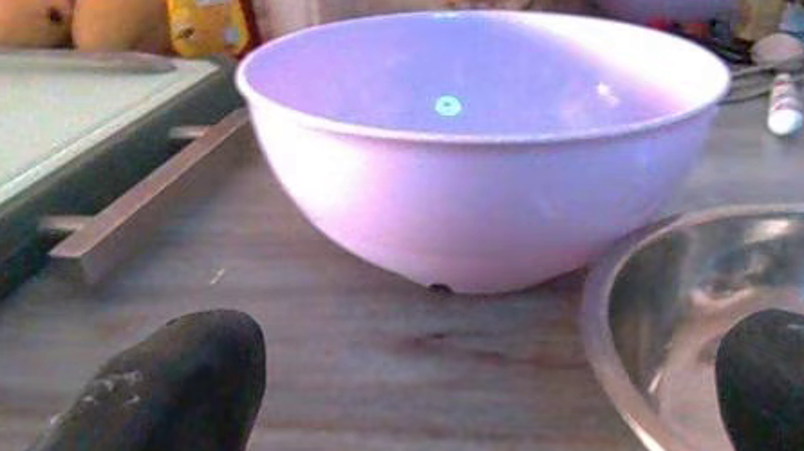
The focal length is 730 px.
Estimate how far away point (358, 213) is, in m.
0.184
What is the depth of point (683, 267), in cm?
19.5
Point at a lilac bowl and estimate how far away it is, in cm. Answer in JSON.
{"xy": [474, 150], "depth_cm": 16.1}
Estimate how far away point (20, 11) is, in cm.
39.9
